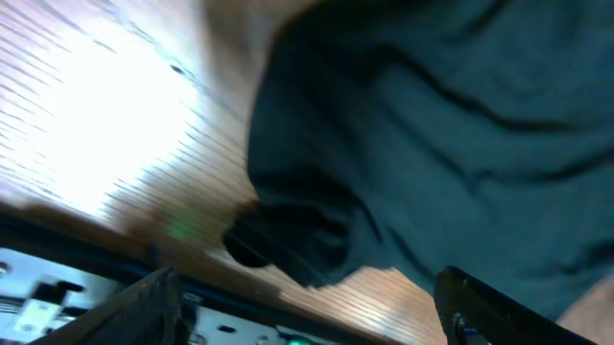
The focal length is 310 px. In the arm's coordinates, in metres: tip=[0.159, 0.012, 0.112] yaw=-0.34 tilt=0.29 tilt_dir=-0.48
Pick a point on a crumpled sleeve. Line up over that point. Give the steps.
Crumpled sleeve: pixel (287, 239)
Spot straight below the gripper: (253, 136)
Gap right in the image ≈ 0.013 m
Gap up in the image ≈ -0.058 m
Image right, in the arm's axes = (cos(yaw), sin(yaw)) = (cos(-0.34), sin(-0.34)) = (0.943, -0.333)
Image up, in the arm's axes = (-sin(yaw), cos(yaw)) = (0.333, 0.943)
Move = gap right · image right + gap up · image up = 0.013 · (0.943, -0.333) + (-0.058) · (0.333, 0.943) = (-0.007, -0.059) m
Goal = tip + move = (0.159, 0.012) + (-0.007, -0.059) = (0.152, -0.047) m
Length of the move = √((-0.007)² + (-0.059)²) = 0.059 m
Lined up already (within 0.02 m)? 0.059 ≥ 0.02, so no
